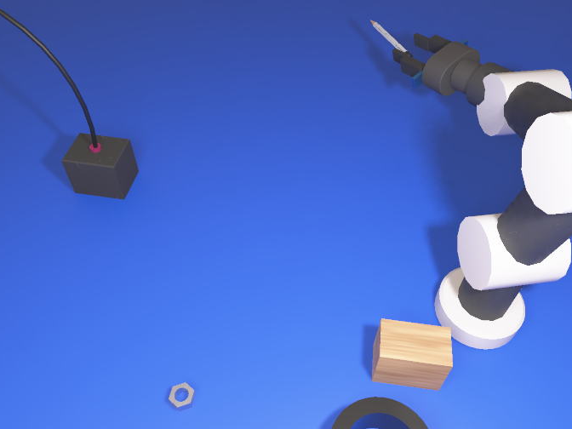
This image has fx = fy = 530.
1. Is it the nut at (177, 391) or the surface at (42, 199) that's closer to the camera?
Of the nut at (177, 391) and the surface at (42, 199), the one in front from the camera's view is the nut at (177, 391).
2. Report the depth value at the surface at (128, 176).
The camera is separated from the surface at (128, 176) by 32.1 inches.
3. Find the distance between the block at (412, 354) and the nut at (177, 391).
The direct distance between the block at (412, 354) and the nut at (177, 391) works out to 10.7 inches.
